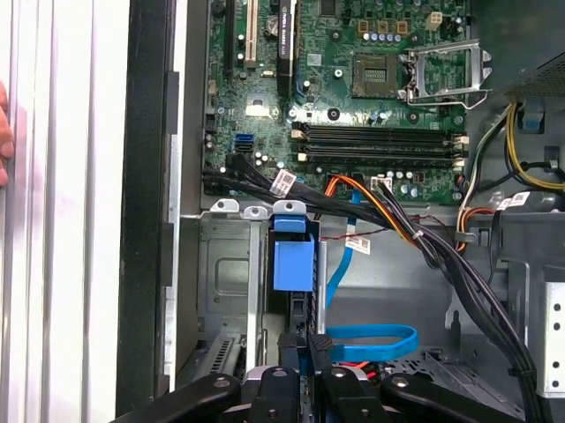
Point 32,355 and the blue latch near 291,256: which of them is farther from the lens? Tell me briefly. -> Comparing point 32,355 with the blue latch near 291,256, the object at greater depth is point 32,355.
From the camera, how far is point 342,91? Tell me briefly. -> Looking through the camera, point 342,91 is about 332 mm away.
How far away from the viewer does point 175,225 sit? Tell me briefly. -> The distance between the lens and point 175,225 is 177 mm.
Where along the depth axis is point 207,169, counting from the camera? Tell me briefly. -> In camera coordinates, point 207,169 has a depth of 305 mm.
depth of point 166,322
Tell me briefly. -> The depth of point 166,322 is 176 mm.
